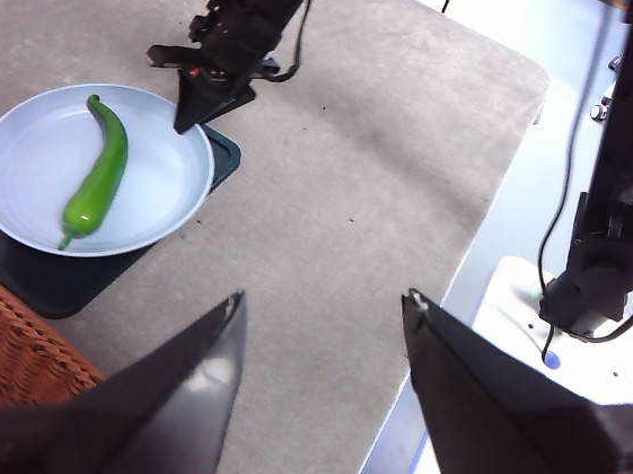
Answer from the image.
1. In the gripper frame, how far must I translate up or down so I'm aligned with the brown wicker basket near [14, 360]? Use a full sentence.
In the gripper frame, the vertical correction needed to align with the brown wicker basket is 0.170 m down.
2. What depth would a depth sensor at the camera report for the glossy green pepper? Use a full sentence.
From the lens, the glossy green pepper is about 0.472 m away.
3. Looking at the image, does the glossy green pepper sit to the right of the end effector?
no
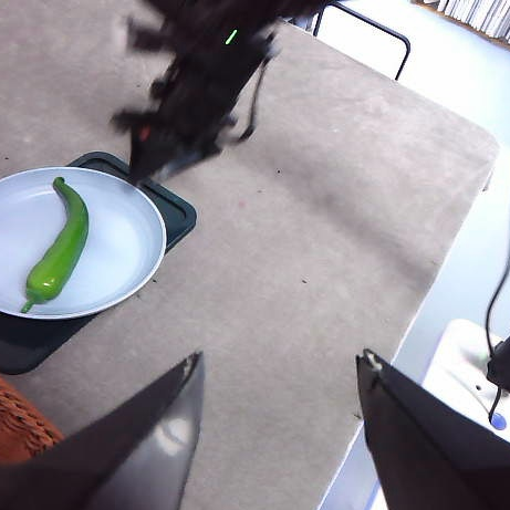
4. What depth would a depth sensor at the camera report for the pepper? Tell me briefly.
From the lens, the pepper is about 0.472 m away.
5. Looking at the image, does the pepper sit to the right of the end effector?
no
